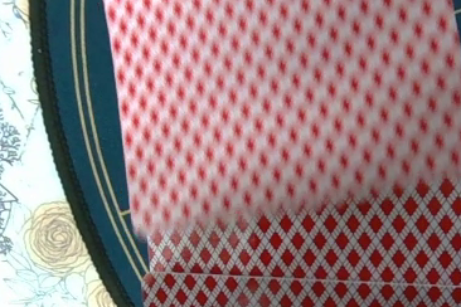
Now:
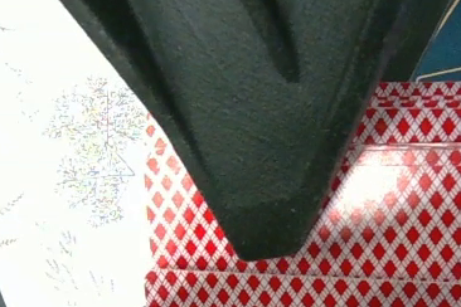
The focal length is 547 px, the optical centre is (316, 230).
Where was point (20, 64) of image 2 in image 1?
out of view
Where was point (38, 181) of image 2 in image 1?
out of view
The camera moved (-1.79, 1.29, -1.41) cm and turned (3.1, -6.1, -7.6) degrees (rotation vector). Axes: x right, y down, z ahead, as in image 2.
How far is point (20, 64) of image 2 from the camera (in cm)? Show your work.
In image 1: out of view, so can't triangulate
Estimated depth ≈ 30.7 cm
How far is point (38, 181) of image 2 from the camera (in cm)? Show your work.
In image 1: out of view, so can't triangulate
Estimated depth ≈ 31.0 cm
